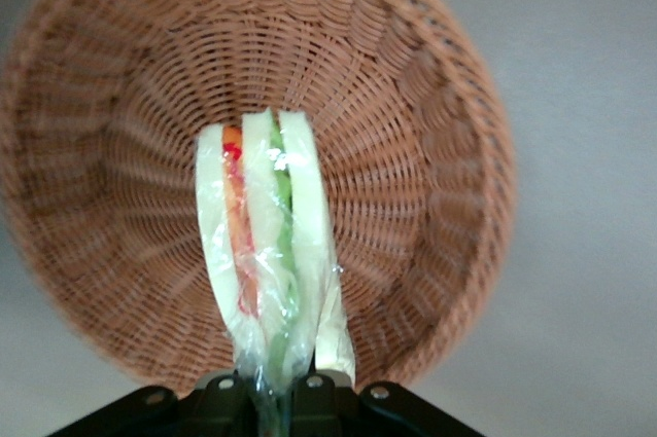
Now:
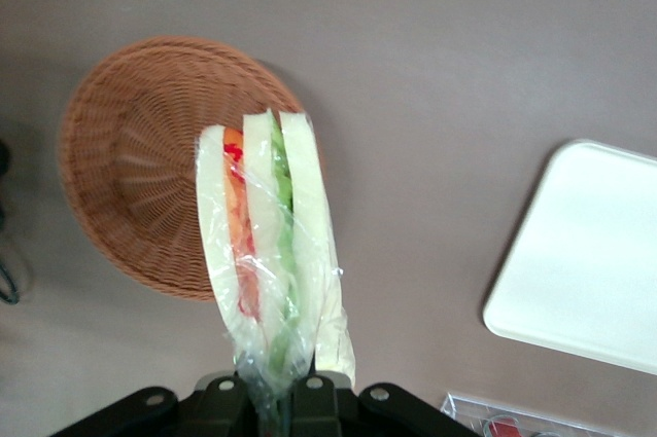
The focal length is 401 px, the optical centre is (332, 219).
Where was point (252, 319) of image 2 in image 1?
moved
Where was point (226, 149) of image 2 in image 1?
moved
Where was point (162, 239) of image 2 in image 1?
[154, 278]
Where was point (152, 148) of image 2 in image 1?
[182, 126]
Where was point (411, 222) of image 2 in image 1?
[567, 360]
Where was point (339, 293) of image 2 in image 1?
moved
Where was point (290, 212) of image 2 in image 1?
moved
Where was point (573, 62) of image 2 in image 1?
out of view
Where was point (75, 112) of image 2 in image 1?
[49, 17]
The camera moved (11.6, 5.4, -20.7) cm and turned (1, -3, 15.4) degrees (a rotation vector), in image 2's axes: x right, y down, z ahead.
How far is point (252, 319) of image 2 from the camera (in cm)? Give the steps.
Match in image 1: it moved, so can't triangulate
Depth ≈ 12.5 cm
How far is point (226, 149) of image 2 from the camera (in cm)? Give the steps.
Match in image 1: it moved, so can't triangulate
Depth ≈ 14.2 cm
